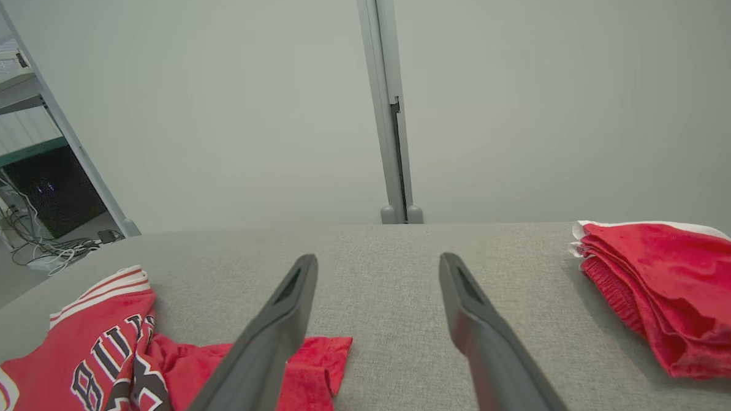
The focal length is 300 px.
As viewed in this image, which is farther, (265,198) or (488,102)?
(265,198)

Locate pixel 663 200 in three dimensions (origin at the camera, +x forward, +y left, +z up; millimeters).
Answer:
(613, -636, 11)

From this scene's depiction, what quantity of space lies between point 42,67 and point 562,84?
1.392 meters

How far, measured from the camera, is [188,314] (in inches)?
13.40

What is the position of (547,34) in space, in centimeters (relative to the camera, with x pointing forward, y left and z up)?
(53.8, -33.1, 31.2)

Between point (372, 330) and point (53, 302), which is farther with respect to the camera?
point (53, 302)

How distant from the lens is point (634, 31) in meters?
0.494

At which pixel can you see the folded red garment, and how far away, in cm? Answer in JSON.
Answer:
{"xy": [668, 296], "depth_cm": 19.4}

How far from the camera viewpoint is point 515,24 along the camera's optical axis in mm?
546

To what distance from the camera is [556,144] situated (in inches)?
24.61

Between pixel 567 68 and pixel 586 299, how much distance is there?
48.5 centimetres

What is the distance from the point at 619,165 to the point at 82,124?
147.8 centimetres

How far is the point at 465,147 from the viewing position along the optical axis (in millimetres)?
681

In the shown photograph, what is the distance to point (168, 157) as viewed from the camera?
36.63 inches

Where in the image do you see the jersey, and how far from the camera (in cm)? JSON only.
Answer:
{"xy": [103, 351], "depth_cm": 24.9}

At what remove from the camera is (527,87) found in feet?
1.934

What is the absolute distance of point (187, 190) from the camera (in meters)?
0.984

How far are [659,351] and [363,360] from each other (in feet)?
0.684

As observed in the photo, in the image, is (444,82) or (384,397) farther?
(444,82)
